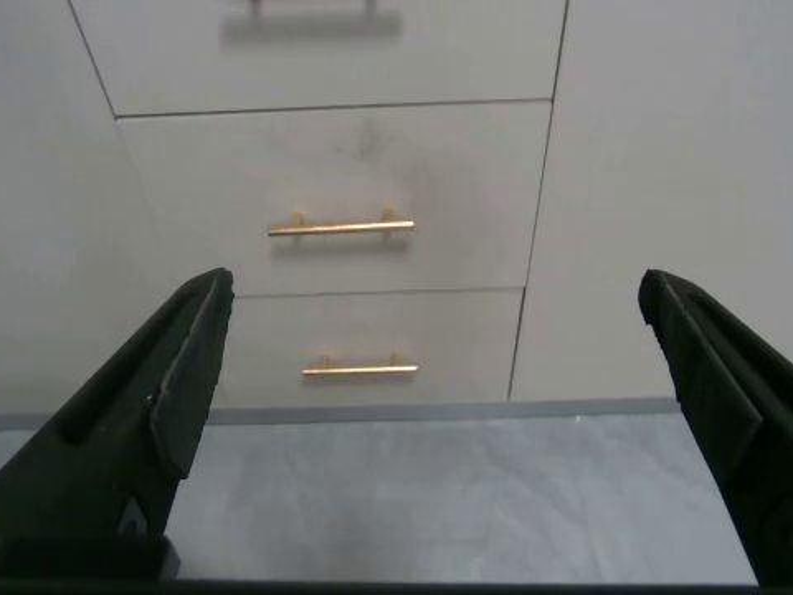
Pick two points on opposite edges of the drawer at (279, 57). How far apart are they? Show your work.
Physical span ≈ 38.5 cm
Opposite edges: (94, 57), (555, 57)
Apparent span = 555 - 94 = 461 px
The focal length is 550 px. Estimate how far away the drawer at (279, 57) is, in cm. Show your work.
Depth = focal length * physical span / apparent span = 550 * 38.5 / 461 = 45.9 cm
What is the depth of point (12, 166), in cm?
53.2
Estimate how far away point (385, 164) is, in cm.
51.9
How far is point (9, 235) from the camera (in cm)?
59.1
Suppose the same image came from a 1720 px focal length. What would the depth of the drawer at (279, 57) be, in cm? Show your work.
Depth = focal length * physical span / apparent span = 1720 * 38.5 / 461 = 143.6 cm
